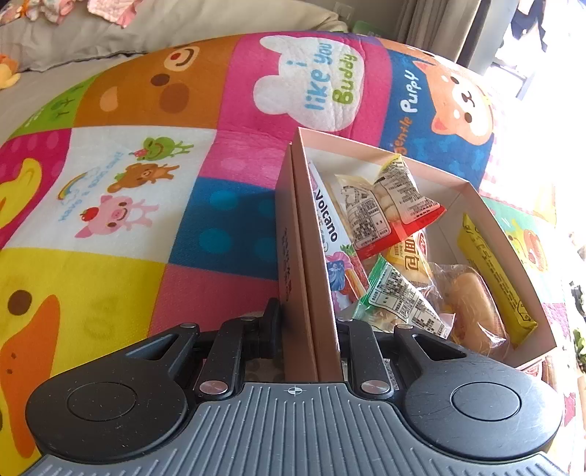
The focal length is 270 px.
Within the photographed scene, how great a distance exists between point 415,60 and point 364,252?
324 millimetres

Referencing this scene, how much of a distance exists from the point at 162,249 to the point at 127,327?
6.2cm

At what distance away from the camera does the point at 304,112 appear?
0.976 feet

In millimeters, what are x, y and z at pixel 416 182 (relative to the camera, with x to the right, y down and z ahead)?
(112, -54, 240)

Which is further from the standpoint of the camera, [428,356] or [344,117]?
[344,117]

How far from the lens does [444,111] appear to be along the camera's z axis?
316 mm

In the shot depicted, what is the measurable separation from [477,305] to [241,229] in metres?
0.19

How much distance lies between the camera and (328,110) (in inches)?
11.82

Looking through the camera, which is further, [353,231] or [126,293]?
[353,231]

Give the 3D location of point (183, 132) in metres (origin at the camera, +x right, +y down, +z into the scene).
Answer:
(-0.128, -0.121, 0.278)

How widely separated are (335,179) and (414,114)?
0.637ft

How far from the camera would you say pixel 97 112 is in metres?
0.24

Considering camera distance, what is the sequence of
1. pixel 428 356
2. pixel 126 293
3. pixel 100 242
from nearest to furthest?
pixel 428 356, pixel 126 293, pixel 100 242

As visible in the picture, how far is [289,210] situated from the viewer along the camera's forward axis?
0.544ft

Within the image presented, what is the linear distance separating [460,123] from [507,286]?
0.853 feet

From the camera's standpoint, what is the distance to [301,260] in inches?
5.09

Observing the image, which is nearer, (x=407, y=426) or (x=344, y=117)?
(x=407, y=426)

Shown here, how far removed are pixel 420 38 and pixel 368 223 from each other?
0.75 meters

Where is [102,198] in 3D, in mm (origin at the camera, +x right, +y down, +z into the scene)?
(-175, -37, 201)

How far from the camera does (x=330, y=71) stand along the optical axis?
0.28 meters

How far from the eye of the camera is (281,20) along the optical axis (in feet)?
2.16

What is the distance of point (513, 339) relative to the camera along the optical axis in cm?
15.7

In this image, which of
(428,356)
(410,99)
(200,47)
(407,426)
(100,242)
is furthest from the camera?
(410,99)
